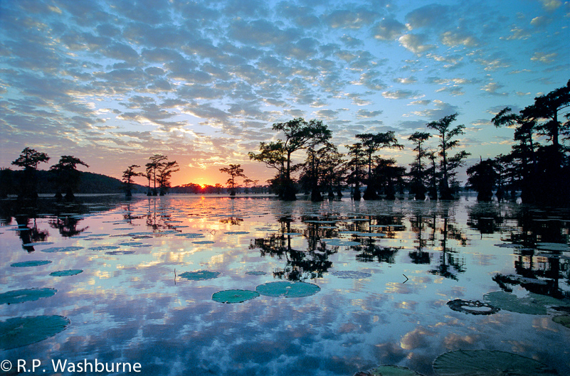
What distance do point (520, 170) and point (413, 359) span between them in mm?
33220

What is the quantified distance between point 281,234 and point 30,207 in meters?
20.4

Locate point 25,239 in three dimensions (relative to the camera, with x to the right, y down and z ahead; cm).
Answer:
(-529, 106, 546)

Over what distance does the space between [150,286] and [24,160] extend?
46.3 m

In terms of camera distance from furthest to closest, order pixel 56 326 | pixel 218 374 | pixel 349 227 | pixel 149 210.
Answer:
pixel 149 210 > pixel 349 227 > pixel 56 326 > pixel 218 374

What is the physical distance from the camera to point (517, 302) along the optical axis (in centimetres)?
224

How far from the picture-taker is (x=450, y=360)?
1.47 m

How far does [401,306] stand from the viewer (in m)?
2.19

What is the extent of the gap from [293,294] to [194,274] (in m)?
1.28

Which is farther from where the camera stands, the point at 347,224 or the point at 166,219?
the point at 166,219

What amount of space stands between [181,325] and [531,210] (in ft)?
57.4

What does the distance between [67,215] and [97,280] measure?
11426 millimetres

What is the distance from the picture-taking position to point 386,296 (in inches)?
94.0

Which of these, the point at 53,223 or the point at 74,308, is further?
the point at 53,223

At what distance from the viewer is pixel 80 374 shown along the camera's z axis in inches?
55.2

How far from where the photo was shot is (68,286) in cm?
269

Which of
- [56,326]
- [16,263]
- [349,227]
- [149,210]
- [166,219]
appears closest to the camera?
[56,326]

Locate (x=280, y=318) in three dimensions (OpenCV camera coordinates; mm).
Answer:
(-37, 962, 1970)

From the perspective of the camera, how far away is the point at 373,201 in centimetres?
3127

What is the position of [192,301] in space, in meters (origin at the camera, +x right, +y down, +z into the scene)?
(-0.79, 0.97, 2.28)

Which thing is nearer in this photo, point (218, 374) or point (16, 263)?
point (218, 374)

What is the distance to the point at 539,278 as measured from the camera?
286 cm

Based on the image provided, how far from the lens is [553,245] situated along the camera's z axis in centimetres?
454
